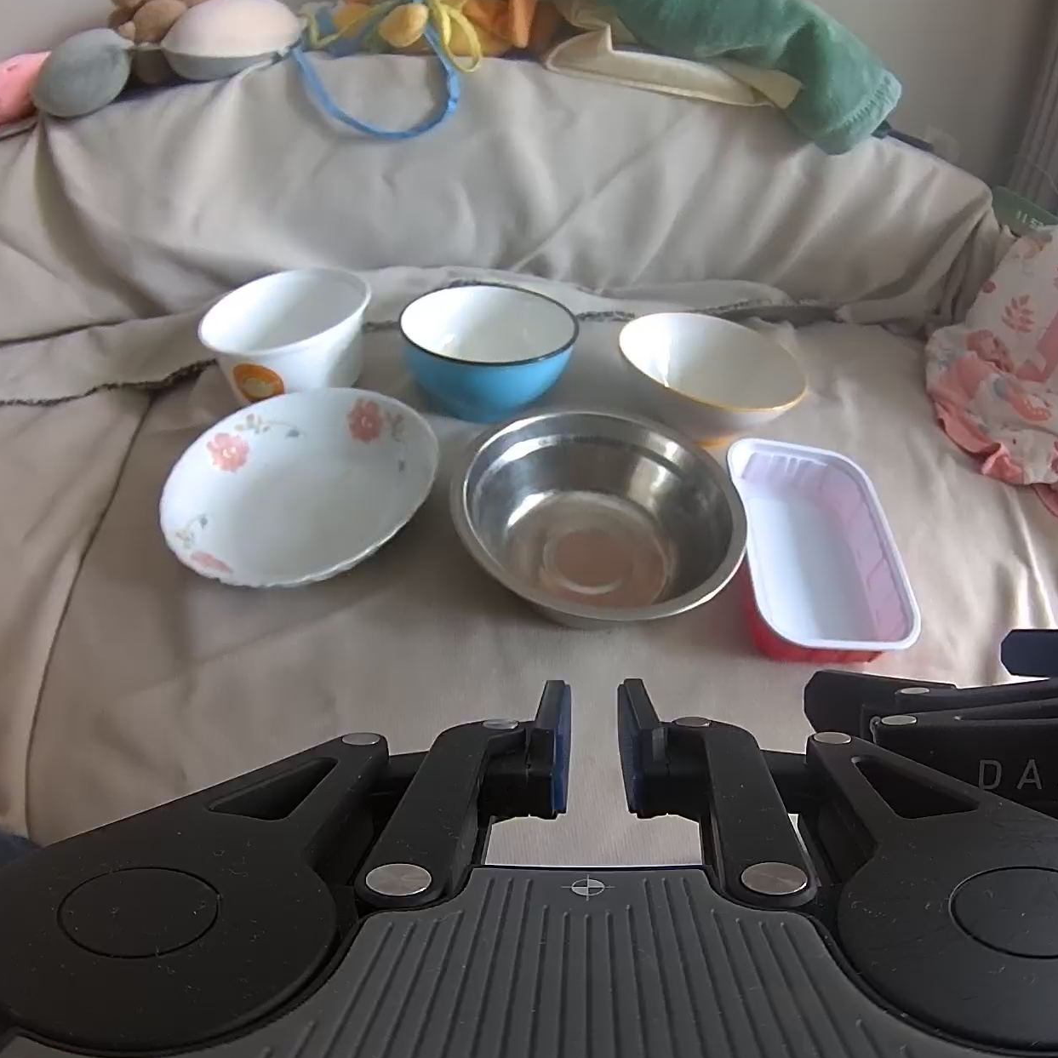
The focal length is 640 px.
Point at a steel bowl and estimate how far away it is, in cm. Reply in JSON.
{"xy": [604, 518], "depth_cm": 42.0}
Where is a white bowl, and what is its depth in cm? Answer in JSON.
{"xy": [712, 376], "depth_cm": 52.9}
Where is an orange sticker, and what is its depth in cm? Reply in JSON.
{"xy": [259, 384], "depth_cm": 42.4}
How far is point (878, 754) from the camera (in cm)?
8.5
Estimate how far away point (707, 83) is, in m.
0.557
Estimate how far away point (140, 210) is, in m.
0.462
